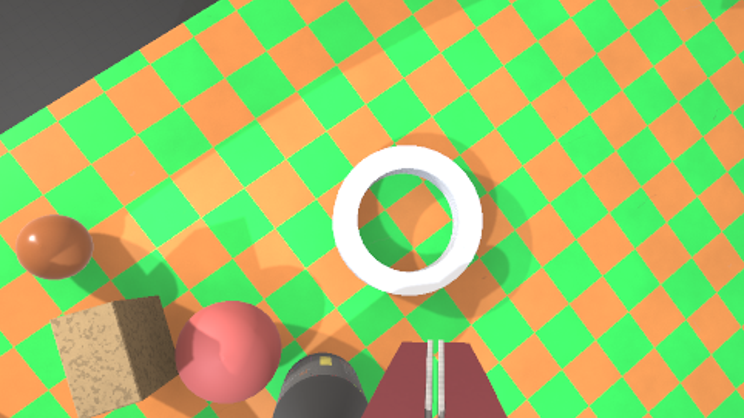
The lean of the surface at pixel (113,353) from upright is 90°.
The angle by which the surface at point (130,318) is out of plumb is 0°.
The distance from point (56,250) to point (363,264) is 0.193 m.
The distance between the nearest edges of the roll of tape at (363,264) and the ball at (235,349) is 0.064 m.
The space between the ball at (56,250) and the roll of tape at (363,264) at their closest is 0.159 m.
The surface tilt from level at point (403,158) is 0°.
